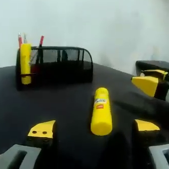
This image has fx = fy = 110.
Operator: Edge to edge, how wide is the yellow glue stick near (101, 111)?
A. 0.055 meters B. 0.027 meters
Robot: B
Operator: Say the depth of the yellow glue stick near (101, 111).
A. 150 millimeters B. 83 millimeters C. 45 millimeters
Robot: A
